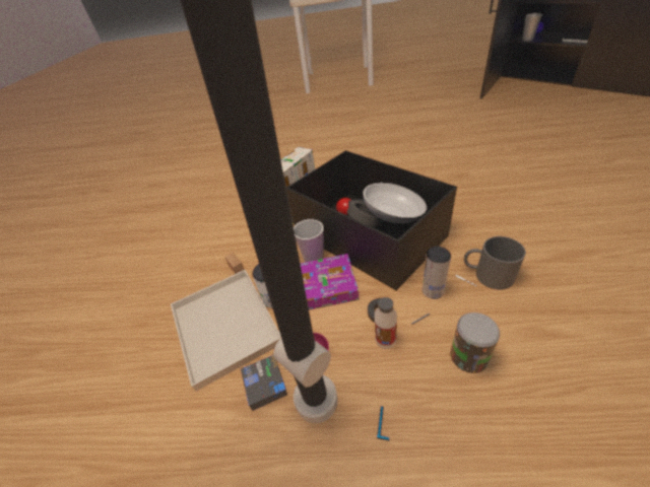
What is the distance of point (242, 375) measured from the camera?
690mm

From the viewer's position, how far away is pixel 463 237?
0.95 metres

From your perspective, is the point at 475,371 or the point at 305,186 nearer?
the point at 475,371

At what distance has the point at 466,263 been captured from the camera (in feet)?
2.73

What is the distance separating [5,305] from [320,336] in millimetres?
944

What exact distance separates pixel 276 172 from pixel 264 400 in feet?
1.68

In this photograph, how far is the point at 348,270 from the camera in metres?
0.86

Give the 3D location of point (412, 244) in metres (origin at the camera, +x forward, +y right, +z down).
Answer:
(0.789, 0.208, 0.001)

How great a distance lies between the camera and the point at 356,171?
1.08 metres

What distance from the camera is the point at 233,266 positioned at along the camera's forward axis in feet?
3.01

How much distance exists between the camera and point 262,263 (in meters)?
0.38

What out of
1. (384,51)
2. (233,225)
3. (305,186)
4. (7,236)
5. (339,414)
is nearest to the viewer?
(339,414)

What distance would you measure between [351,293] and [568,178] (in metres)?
0.86

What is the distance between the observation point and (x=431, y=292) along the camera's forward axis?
0.79m

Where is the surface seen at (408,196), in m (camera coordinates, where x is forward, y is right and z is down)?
(0.911, 0.230, -0.129)

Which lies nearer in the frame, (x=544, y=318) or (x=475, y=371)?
(x=475, y=371)

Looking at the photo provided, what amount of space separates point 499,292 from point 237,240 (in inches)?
29.77
